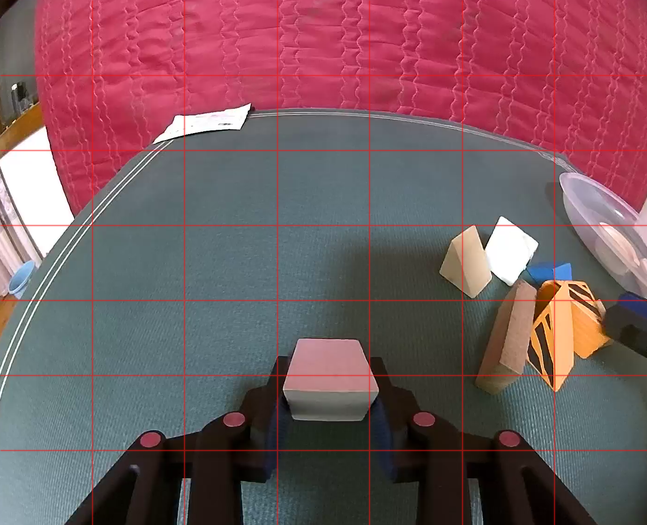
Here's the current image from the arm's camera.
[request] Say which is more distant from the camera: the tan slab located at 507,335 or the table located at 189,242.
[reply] table
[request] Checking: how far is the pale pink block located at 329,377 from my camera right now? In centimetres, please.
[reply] 9.2
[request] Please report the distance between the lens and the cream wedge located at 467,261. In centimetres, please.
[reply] 15.6
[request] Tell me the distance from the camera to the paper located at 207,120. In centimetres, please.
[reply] 39.4
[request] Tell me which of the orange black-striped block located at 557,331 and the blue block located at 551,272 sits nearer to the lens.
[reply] orange black-striped block
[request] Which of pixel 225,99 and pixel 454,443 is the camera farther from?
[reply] pixel 225,99
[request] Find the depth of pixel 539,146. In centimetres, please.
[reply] 43.1
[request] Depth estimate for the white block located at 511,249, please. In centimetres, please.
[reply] 15.2
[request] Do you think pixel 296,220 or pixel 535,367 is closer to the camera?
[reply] pixel 535,367
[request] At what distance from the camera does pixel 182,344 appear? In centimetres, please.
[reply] 13.6
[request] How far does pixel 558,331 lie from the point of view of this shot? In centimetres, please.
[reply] 10.7
